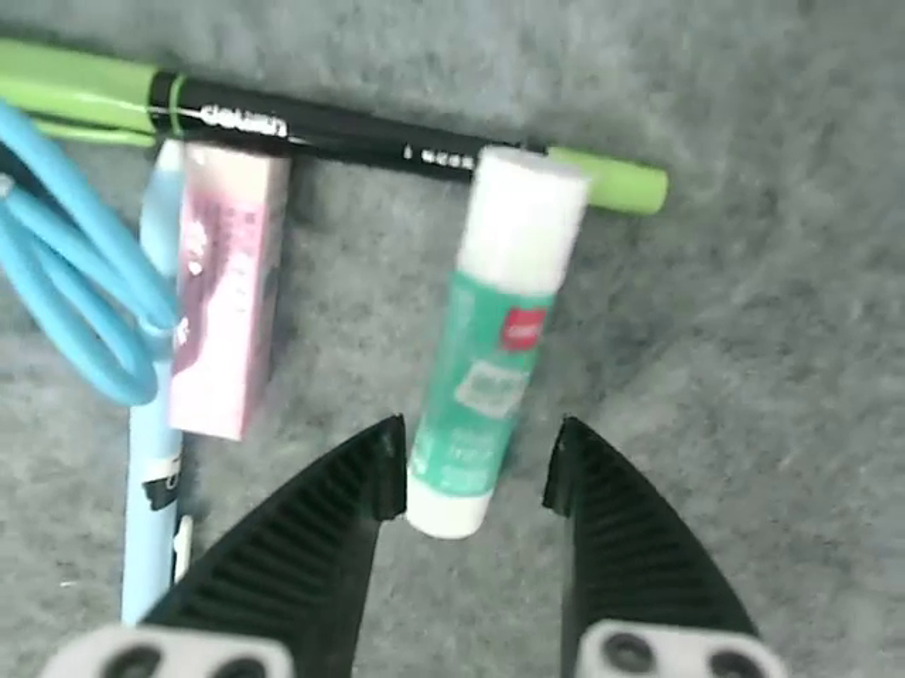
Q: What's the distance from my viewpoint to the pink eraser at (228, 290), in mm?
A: The pink eraser at (228, 290) sits about 138 millimeters away.
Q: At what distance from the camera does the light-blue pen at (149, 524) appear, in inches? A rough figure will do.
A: About 7 inches from the camera.
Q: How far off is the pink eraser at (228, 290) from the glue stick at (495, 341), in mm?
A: Around 60 millimeters.
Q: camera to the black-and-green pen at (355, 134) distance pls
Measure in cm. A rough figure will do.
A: Maybe 13 centimeters.
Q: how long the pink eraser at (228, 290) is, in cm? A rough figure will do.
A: 6 centimeters, roughly.
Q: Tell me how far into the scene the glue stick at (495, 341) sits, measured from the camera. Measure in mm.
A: Maybe 125 millimeters.
